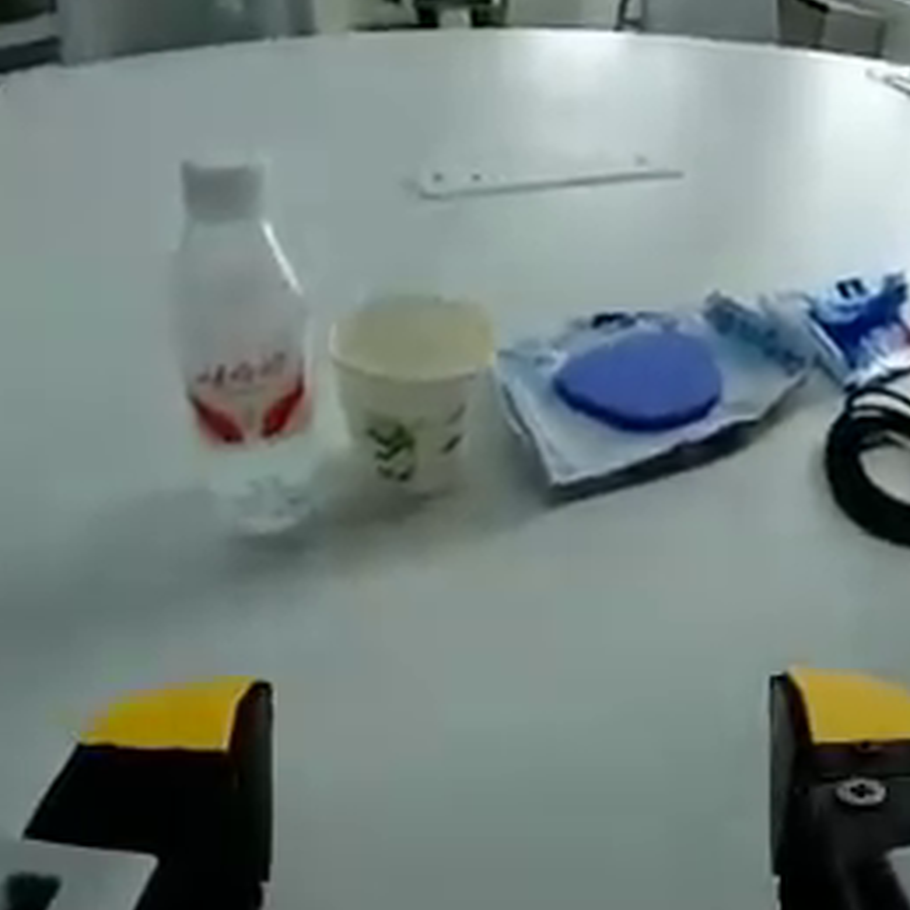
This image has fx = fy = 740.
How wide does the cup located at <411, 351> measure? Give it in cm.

5.7 cm or so.

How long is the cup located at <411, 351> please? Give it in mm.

It's 92 mm long.

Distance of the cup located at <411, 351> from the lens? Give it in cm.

I'd estimate 35.0 cm.

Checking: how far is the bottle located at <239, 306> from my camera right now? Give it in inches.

Close to 9.9 in.

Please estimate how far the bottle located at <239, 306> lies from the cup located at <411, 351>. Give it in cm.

~11.1 cm

